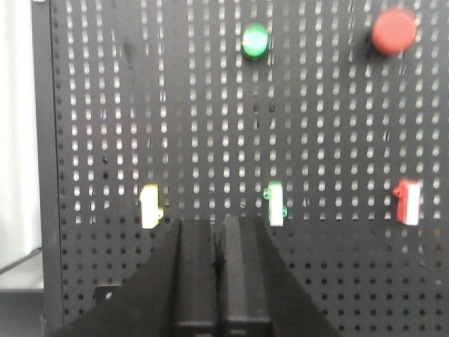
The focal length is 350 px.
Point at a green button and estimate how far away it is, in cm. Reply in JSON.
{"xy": [254, 41], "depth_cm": 33.0}
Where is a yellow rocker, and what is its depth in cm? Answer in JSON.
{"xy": [149, 205], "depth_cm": 34.6}
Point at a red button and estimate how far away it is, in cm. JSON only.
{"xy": [393, 31], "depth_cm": 31.9}
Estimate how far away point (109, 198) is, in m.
0.363
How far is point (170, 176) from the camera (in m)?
0.356
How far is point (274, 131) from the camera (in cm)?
35.0
